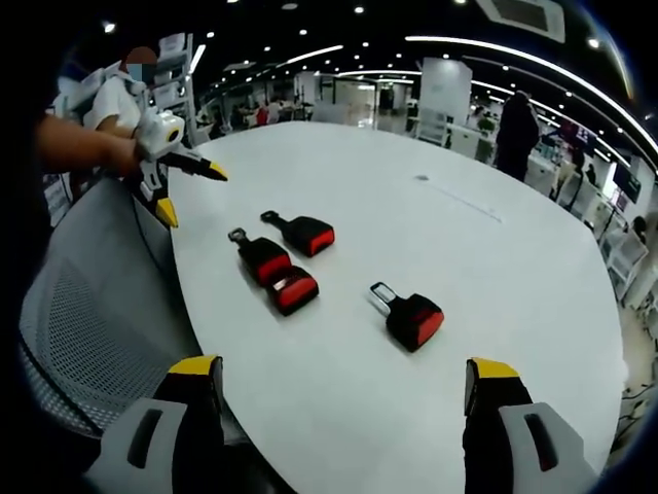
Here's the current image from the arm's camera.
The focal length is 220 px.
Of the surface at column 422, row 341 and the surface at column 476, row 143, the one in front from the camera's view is the surface at column 422, row 341.
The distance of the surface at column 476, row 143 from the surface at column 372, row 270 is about 3.353 meters.
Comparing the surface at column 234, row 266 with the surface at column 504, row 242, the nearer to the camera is the surface at column 234, row 266.
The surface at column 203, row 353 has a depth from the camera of 0.194 meters.
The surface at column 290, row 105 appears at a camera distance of 3.854 meters.
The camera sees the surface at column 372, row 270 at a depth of 0.292 meters.
